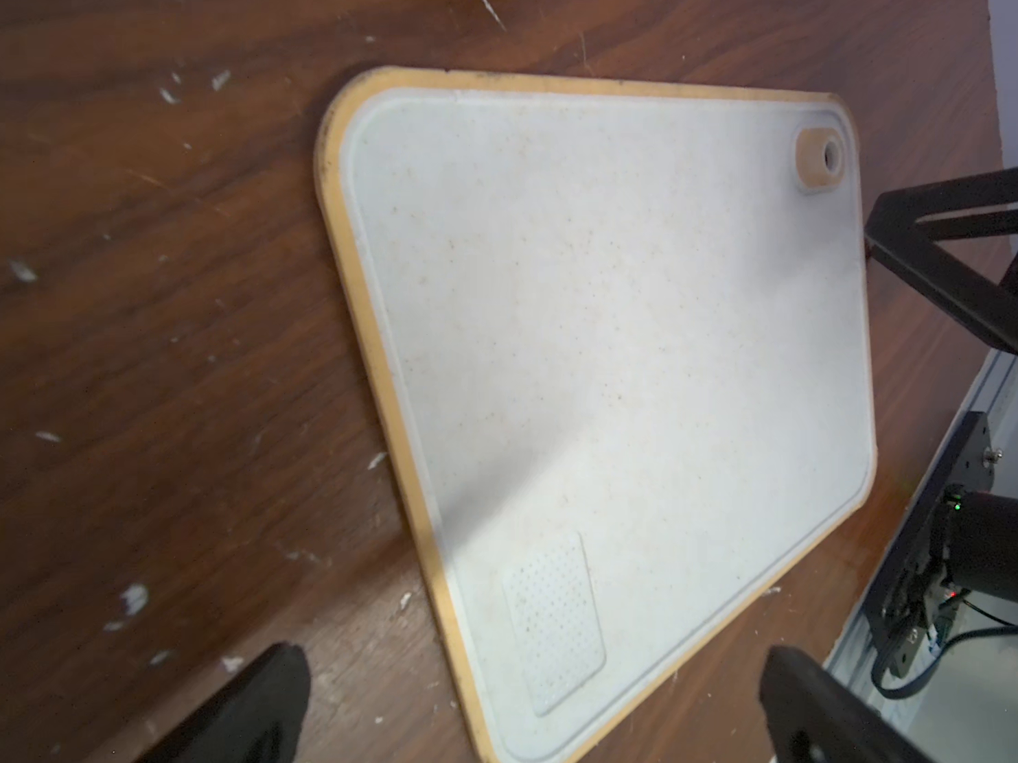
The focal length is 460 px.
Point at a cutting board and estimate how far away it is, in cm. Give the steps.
Position in the image: (598, 245)
Endpoints: (581, 79), (619, 721)
Apparent size = sqrt((619 - 581)**2 + (721 - 79)**2) = 643 px
Real size ~ 20.6 cm
Distance from the camera = focal length * real size / apparent size = 460 * 20.6 / 643 = 14.7 cm
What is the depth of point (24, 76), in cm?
8.3
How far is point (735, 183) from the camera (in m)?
0.187
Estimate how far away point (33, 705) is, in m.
0.086
